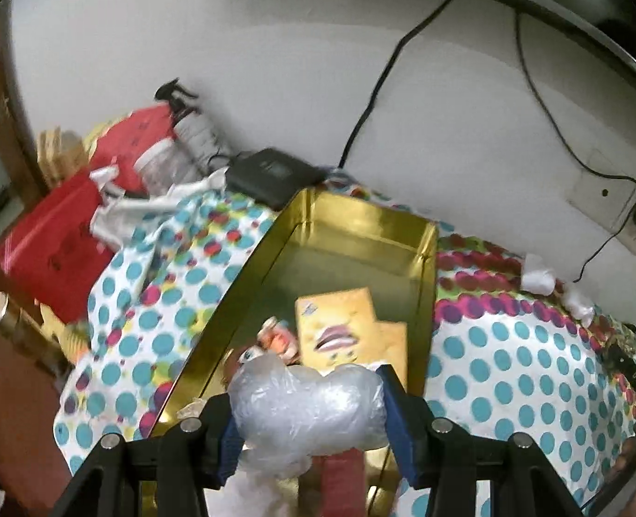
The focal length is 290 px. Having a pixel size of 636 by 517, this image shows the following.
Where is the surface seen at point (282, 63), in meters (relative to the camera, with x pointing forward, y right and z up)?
(0.322, -0.047, 0.270)

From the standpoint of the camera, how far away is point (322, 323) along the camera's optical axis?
0.599 ft

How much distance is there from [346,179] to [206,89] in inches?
11.23

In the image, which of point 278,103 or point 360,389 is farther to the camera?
point 278,103

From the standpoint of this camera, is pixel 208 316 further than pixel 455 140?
No

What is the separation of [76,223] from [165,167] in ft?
0.481

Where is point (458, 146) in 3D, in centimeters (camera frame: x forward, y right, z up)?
(30.1, 17.0, 14.2)

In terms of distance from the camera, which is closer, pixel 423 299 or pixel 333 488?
pixel 333 488

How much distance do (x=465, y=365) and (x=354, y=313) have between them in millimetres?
137

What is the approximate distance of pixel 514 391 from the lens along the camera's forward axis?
0.207 m

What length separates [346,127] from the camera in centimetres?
35.6

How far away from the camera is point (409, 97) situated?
290 millimetres

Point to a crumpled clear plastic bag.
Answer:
(307, 407)

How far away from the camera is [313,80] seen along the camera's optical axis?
324 millimetres

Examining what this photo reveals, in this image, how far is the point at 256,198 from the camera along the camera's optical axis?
356 millimetres

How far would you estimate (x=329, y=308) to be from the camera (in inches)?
7.47

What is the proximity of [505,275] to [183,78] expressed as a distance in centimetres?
58.7

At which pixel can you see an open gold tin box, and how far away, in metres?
[362,224], 0.316 metres

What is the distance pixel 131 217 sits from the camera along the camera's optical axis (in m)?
0.323
